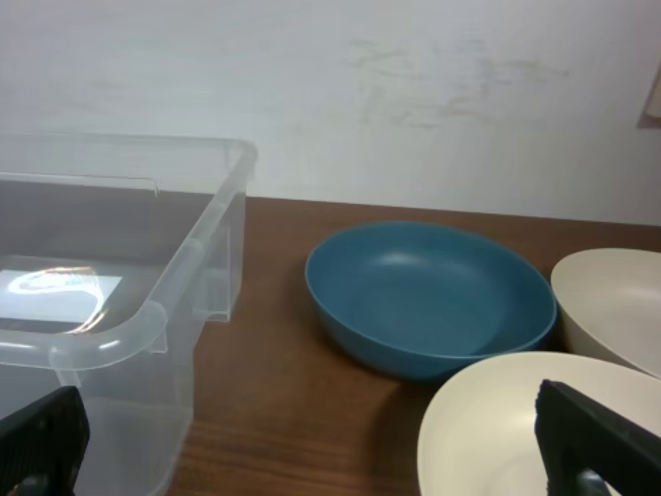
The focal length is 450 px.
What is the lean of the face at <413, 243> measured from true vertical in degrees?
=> 30
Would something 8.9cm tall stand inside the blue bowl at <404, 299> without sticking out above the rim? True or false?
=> False
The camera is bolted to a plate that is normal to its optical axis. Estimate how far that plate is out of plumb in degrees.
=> 29
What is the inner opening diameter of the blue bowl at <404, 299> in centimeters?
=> 19.0
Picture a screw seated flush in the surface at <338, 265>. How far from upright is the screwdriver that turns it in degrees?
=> 52
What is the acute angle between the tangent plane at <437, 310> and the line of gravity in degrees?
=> 87
